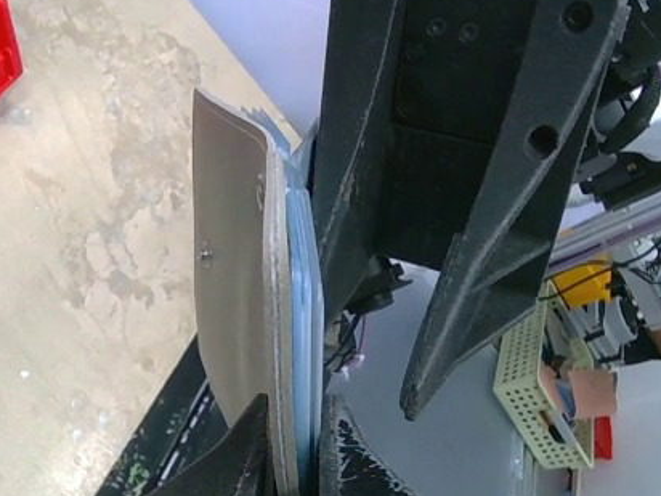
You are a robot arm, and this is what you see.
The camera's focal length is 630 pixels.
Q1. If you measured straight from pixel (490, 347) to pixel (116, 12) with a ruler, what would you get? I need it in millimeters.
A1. 761

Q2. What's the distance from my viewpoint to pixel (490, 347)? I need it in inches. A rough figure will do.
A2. 42

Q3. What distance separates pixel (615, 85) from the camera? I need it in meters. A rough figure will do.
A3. 0.29

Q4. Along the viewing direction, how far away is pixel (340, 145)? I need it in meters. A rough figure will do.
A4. 0.18

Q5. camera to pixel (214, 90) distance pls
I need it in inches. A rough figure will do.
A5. 31

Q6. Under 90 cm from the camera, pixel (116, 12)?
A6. yes

